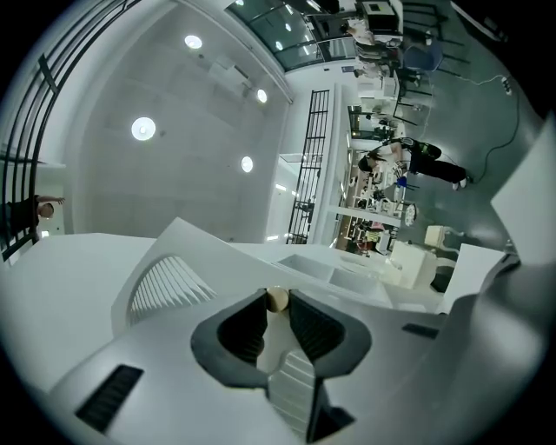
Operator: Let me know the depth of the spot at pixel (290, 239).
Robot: Around 6221 mm
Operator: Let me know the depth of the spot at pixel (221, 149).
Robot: Around 4338 mm
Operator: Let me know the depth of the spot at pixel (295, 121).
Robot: Around 5618 mm
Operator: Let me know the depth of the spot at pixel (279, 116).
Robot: Around 5803 mm
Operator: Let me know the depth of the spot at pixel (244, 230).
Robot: Around 6038 mm
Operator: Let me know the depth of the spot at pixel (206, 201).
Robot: Around 4473 mm
